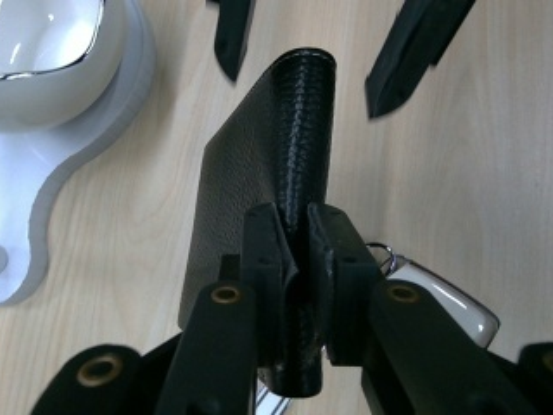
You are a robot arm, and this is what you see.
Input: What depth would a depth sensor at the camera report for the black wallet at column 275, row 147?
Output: approximately 91 mm
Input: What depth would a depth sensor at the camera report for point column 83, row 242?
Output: approximately 240 mm
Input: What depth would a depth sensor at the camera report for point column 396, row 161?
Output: approximately 231 mm
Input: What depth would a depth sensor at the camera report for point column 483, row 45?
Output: approximately 243 mm
